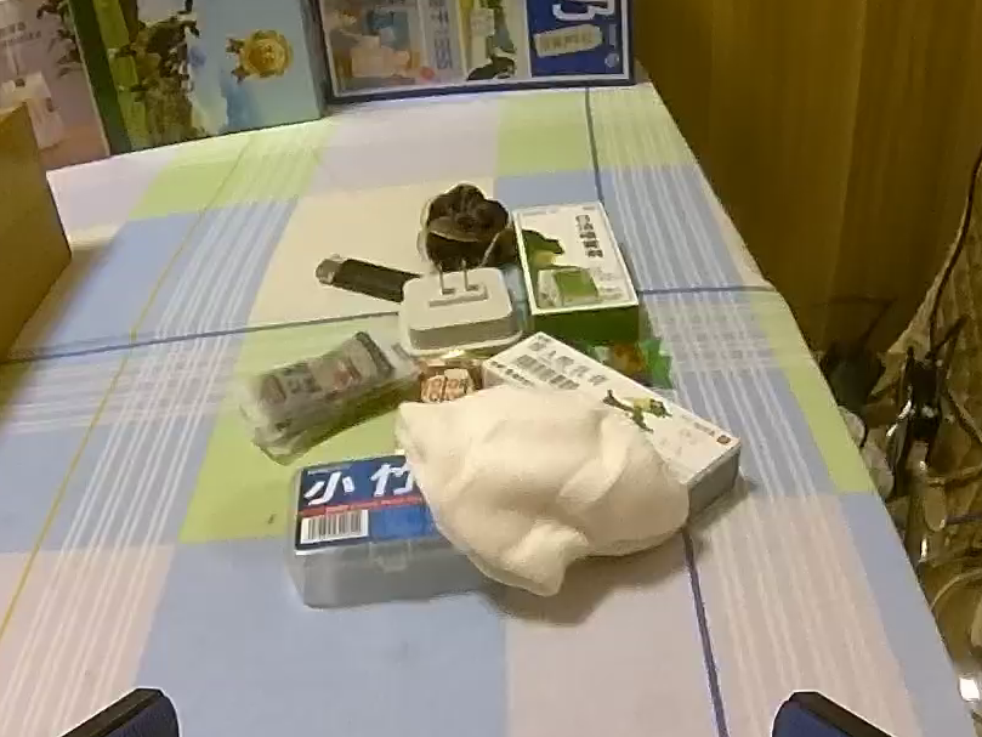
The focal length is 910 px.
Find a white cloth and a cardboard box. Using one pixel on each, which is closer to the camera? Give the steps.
White cloth: pixel (535, 481), depth ≈ 32.6 cm
Cardboard box: pixel (9, 32), depth ≈ 66.5 cm
Depths: 32.6 < 66.5
Closer: white cloth
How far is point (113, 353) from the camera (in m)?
0.521
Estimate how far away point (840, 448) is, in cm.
40.2
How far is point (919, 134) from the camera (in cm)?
90.9
